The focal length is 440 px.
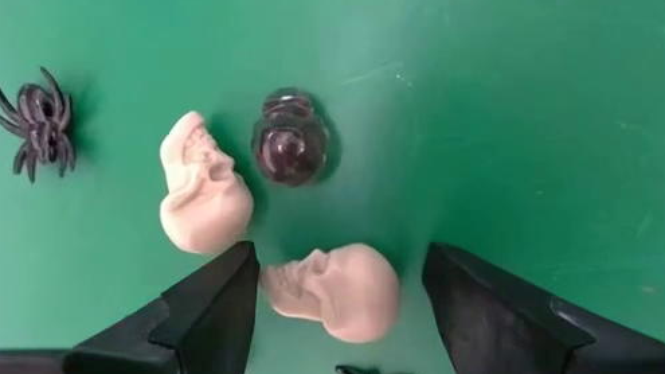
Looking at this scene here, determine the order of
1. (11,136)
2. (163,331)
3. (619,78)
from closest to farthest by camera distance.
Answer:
(163,331) < (619,78) < (11,136)

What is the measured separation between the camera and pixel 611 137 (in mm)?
87

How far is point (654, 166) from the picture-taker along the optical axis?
87 mm

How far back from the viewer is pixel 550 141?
0.291 feet

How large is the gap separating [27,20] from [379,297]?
0.106 m

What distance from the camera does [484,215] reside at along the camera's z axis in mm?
94

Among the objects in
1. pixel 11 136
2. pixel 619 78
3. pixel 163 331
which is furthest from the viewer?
pixel 11 136

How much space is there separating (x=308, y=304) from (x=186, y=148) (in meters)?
0.043

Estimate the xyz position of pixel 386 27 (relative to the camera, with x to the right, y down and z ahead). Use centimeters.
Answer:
(1.1, -3.2, 8.9)

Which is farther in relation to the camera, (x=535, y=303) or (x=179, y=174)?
(x=179, y=174)

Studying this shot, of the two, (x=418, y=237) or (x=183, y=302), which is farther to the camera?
(x=418, y=237)

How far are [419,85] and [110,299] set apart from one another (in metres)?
0.095

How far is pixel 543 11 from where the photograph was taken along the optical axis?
8.4cm

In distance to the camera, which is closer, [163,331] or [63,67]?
[163,331]

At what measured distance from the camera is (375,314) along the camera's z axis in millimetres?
91

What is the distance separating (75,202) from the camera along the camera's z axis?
10.9 cm

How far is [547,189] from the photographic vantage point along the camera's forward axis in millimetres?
91

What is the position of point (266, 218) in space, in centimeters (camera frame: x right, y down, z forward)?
(-1.6, 0.7, 10.2)

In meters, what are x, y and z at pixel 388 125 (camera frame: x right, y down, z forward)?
(0.012, -0.013, 0.093)

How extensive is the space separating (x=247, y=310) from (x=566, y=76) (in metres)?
0.079

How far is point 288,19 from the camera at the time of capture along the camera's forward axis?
92mm

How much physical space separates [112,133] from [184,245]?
1.36 inches

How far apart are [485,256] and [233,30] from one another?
7.4cm
